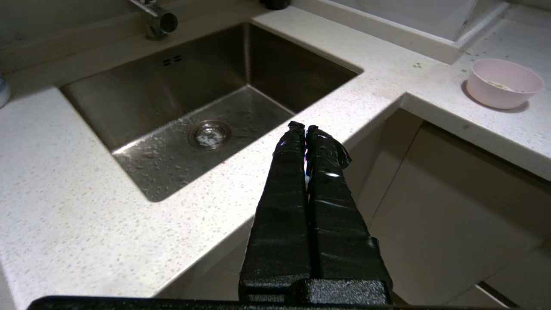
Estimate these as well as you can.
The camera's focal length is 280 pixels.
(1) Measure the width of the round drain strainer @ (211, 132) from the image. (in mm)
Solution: 111 mm
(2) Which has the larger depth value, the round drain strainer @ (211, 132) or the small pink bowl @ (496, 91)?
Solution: The round drain strainer
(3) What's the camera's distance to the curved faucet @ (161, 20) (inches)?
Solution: 23.9 in
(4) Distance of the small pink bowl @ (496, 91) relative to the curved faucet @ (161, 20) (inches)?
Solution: 26.5 in
